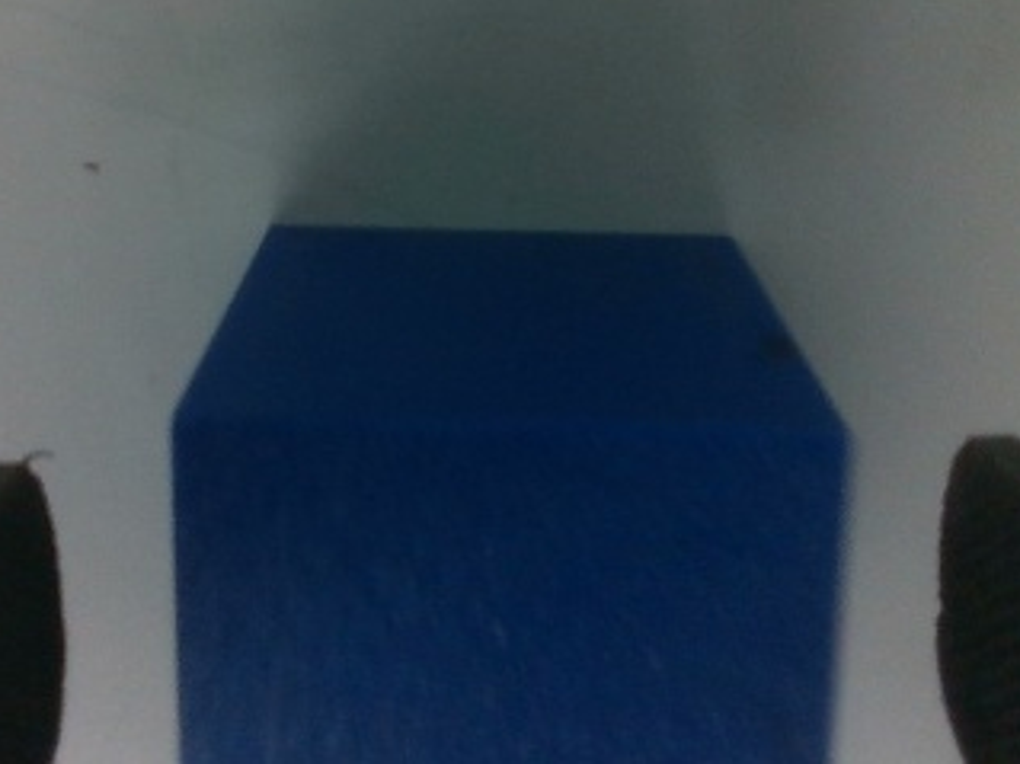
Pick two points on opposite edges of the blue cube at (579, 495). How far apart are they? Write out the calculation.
Real span ≈ 5.1 cm
Endpoints: (174, 495), (845, 495)
Span in pixels = 845 - 174 = 671 px
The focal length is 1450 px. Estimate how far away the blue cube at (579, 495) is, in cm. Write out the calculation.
Depth = focal length × real span / span in pixels = 1450 × 5.1 / 671 = 11.0 cm
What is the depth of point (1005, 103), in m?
0.15
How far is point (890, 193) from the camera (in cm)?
15.6
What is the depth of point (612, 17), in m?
0.15
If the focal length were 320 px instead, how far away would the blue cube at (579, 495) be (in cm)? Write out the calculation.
Depth = focal length × real span / span in pixels = 320 × 5.1 / 671 = 2.4 cm
